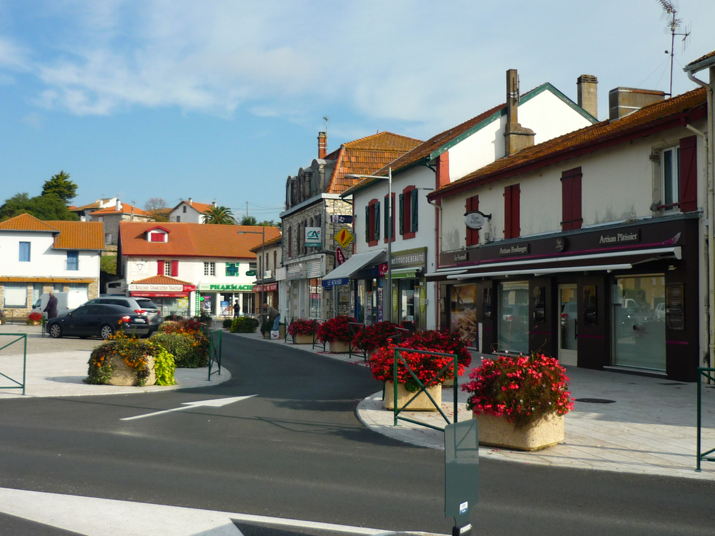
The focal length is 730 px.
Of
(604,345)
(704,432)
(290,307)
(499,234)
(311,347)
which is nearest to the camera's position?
(704,432)

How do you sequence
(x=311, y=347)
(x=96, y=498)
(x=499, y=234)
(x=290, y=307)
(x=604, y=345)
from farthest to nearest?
1. (x=290, y=307)
2. (x=311, y=347)
3. (x=499, y=234)
4. (x=604, y=345)
5. (x=96, y=498)

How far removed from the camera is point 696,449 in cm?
862

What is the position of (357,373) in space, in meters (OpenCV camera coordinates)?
(-0.01, 2.57, 17.99)

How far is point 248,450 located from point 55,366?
37.5 feet

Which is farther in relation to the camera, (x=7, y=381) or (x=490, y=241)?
(x=490, y=241)

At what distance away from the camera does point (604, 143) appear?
17720mm

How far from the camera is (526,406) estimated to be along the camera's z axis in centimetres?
870

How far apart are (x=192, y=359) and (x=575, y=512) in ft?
46.0

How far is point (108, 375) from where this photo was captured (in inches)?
570

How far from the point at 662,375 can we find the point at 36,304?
147ft

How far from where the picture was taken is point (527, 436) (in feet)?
28.9

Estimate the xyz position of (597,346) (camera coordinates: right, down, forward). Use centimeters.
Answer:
(582, 189, 1826)

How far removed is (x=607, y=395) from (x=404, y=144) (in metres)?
28.0

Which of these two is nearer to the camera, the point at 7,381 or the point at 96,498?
the point at 96,498

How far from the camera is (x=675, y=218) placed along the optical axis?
611 inches

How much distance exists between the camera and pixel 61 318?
29.2 m

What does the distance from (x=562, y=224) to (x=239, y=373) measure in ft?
30.4

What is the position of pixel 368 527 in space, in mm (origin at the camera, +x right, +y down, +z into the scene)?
(81, 1937, 5568)

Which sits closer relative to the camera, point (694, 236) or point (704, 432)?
point (704, 432)

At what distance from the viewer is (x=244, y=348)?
87.8ft

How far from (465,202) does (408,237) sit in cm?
469

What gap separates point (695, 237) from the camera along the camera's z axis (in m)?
15.1
